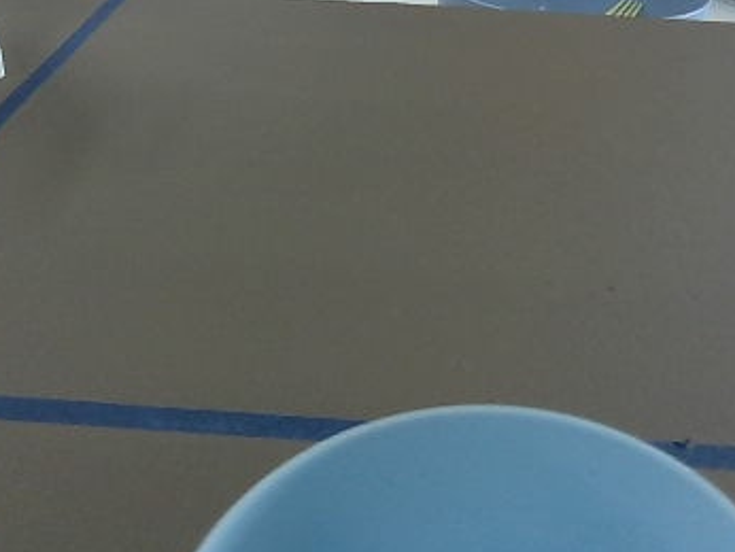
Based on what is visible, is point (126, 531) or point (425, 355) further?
point (425, 355)

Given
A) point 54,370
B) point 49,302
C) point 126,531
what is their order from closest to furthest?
point 126,531, point 54,370, point 49,302

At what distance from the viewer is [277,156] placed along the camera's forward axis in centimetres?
42.5

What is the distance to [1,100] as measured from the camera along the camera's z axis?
462mm

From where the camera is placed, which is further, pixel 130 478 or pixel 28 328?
pixel 28 328

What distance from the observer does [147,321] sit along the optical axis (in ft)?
1.052

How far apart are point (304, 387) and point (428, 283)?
7.0cm

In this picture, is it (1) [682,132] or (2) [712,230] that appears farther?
(1) [682,132]

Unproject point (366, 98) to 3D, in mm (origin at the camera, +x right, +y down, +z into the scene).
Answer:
(-1, -87, 482)

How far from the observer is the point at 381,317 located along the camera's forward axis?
326mm

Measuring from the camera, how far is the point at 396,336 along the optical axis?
1.042 ft

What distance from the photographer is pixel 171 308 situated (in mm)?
327

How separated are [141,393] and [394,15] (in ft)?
1.206

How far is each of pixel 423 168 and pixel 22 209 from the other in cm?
16.2

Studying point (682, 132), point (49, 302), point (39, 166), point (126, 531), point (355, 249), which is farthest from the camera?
point (682, 132)

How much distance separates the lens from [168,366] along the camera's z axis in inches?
11.86

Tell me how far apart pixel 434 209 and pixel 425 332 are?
0.273 feet

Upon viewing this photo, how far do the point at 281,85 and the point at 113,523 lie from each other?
28.8 centimetres

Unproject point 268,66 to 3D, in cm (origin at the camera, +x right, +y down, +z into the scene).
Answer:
(-5.2, -11.0, 51.3)

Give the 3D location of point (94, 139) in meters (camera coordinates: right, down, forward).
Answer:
(-0.120, -0.060, 0.433)

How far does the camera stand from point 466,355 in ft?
1.022

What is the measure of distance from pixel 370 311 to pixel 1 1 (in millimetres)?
383

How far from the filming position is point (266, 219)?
14.85 inches
